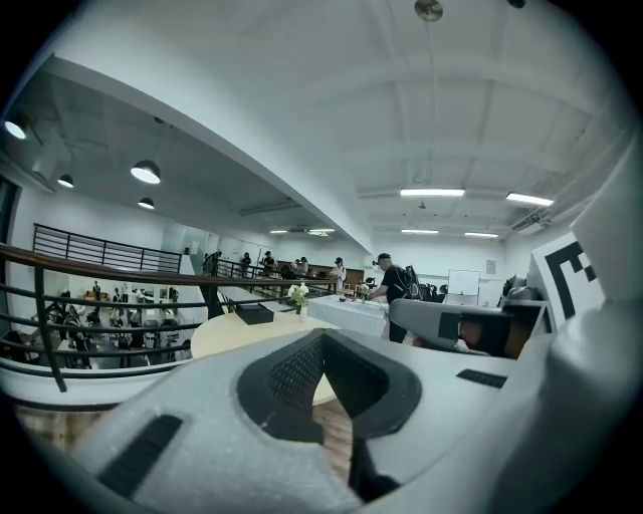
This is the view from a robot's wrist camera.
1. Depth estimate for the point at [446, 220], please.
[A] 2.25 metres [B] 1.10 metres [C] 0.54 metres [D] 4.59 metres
D
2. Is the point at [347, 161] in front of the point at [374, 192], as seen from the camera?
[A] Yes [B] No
A
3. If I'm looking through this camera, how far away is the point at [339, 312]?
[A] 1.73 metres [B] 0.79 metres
A
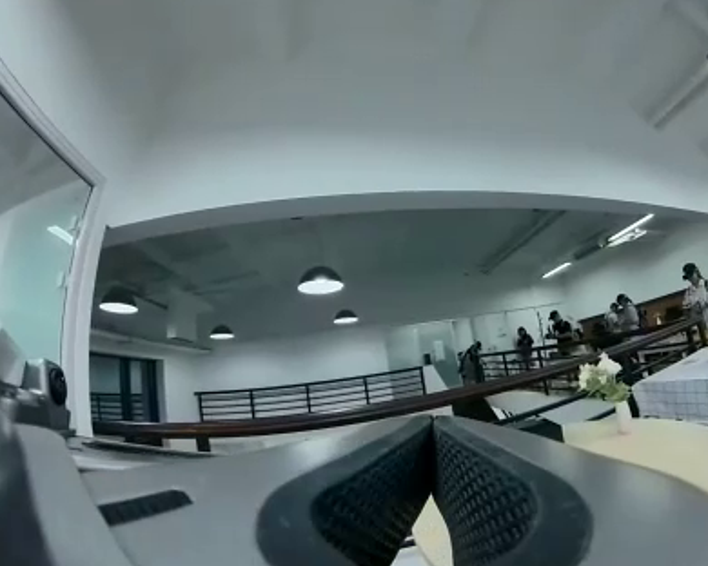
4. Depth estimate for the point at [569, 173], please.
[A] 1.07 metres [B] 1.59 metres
B
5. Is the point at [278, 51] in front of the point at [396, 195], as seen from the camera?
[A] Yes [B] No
B
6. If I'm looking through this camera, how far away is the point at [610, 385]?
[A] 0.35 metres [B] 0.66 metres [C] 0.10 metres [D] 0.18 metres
B
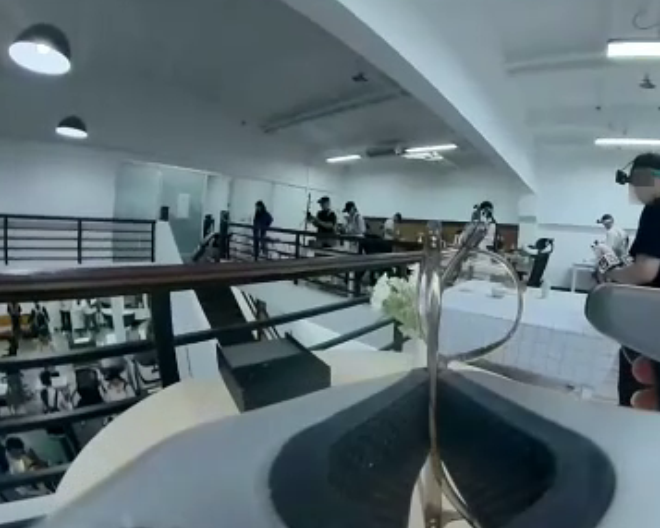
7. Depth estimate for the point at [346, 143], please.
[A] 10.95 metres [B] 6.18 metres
B
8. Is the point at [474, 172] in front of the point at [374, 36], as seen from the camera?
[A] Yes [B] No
B
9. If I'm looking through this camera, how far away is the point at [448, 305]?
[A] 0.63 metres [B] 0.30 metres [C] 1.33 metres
C
